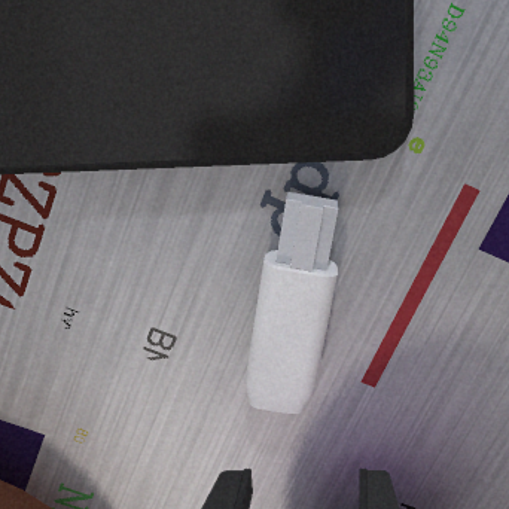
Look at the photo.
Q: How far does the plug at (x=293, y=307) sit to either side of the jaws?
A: 0.6 cm left
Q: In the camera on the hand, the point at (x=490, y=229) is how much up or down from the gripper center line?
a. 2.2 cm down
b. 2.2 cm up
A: b
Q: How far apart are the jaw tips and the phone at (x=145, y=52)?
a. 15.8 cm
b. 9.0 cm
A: b
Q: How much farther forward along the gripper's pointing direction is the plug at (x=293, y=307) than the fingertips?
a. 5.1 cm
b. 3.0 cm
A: a
